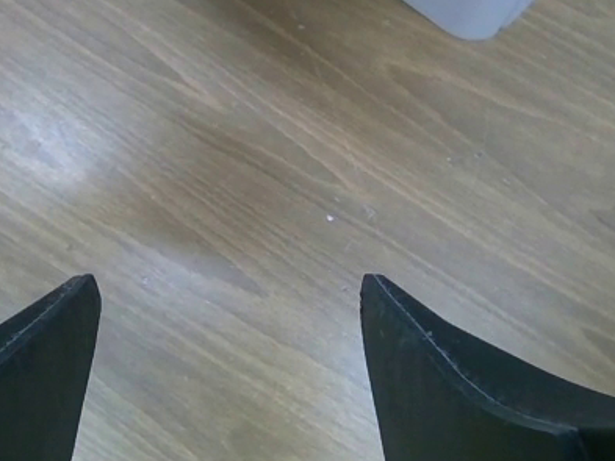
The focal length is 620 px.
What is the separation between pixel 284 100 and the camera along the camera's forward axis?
34.4cm

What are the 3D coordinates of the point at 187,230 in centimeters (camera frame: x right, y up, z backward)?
(-6.5, 0.0, -32.8)

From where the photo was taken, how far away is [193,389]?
1.024ft

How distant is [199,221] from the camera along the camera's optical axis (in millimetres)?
329

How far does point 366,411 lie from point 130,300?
134mm

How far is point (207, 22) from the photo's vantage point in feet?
1.152

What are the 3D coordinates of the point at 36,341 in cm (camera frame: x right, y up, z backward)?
(-4.7, -1.9, -10.4)

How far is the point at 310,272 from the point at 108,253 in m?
0.109

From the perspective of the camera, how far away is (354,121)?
0.343 meters

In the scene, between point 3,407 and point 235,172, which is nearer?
point 3,407

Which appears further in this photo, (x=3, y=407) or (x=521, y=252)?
(x=521, y=252)

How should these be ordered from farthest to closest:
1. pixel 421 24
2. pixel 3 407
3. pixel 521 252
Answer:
pixel 421 24 > pixel 521 252 > pixel 3 407

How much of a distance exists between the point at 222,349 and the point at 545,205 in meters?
0.187

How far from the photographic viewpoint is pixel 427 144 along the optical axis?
342 mm

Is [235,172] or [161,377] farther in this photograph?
[235,172]

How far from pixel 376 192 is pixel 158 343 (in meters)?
0.140

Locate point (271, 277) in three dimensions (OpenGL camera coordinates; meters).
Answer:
(-0.019, -0.024, -0.325)

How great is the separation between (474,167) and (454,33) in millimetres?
80

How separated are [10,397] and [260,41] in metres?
0.292

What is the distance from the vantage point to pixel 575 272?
33.2 cm

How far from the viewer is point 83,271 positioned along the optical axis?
321 millimetres

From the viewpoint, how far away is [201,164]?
13.18 inches

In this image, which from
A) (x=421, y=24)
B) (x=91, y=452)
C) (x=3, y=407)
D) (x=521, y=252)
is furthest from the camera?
(x=421, y=24)
